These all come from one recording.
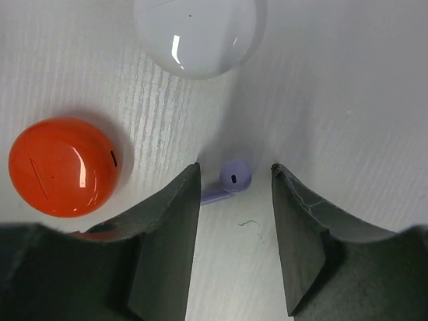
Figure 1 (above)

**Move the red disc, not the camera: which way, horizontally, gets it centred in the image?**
right

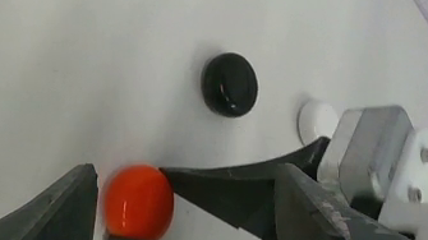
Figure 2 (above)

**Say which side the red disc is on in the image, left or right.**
left

